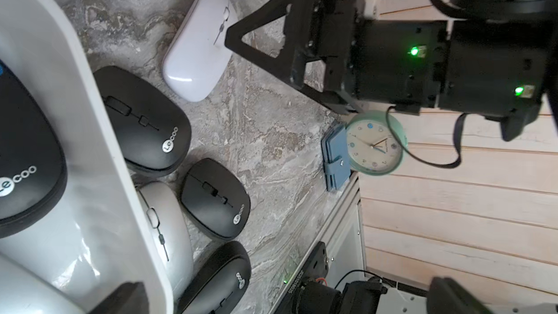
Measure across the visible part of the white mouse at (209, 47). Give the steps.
True span ≈ 5.3 cm
Endpoints: (178, 30), (229, 58)
Span in pixels = √((229 - 178)² + (58 - 30)²) = 58 px
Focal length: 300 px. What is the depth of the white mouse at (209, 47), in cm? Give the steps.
Depth = focal length · true span / span in pixels = 300 · 5.3 / 58 = 27.4 cm
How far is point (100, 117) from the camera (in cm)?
15.7
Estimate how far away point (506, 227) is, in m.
0.60
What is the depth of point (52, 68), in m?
0.16
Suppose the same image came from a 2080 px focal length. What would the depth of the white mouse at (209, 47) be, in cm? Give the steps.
Depth = focal length · true span / span in pixels = 2080 · 5.3 / 58 = 190.1 cm
